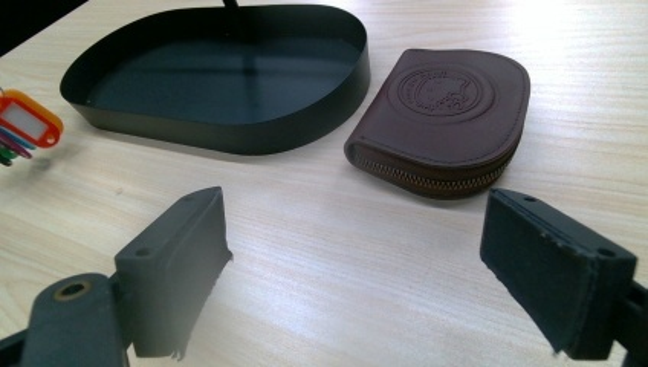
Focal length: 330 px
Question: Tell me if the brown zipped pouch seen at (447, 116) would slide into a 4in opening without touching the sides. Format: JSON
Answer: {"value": true}

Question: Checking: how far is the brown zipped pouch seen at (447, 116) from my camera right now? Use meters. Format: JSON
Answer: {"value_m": 0.182}

